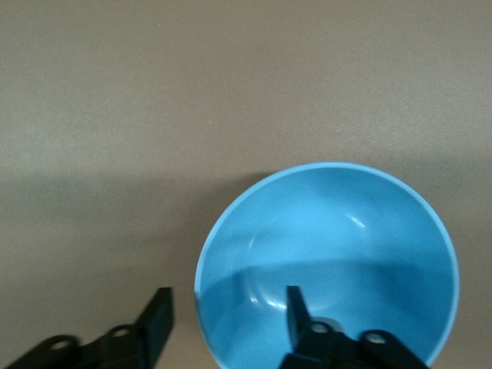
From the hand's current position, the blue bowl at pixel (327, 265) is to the right.
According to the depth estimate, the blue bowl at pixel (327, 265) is eight inches from the camera.
